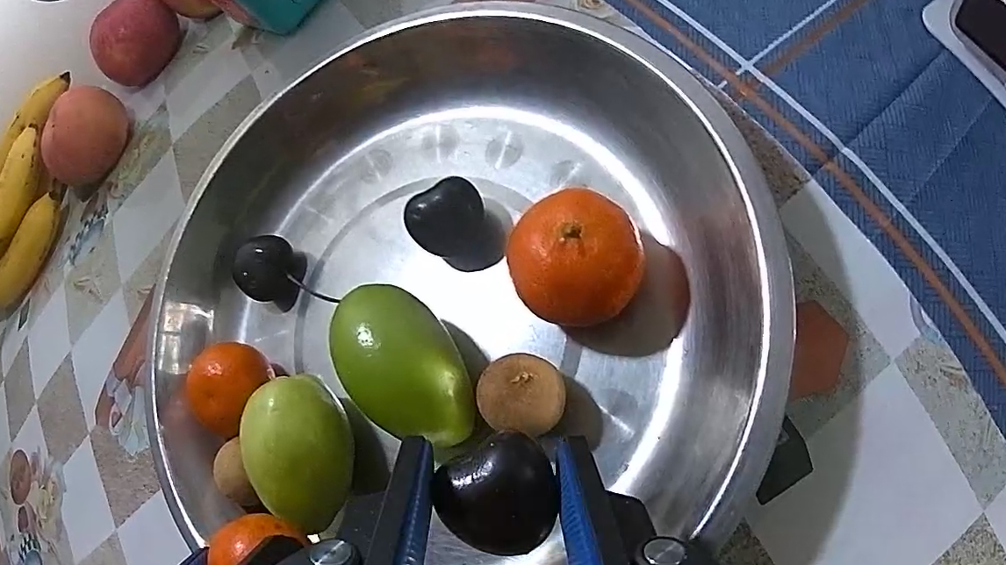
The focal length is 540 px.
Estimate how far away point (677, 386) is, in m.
0.148
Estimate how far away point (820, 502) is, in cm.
12.6
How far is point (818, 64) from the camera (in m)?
0.156
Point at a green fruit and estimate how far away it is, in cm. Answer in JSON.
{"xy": [400, 367], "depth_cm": 14.8}
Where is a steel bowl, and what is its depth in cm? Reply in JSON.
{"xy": [527, 101], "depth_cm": 18.6}
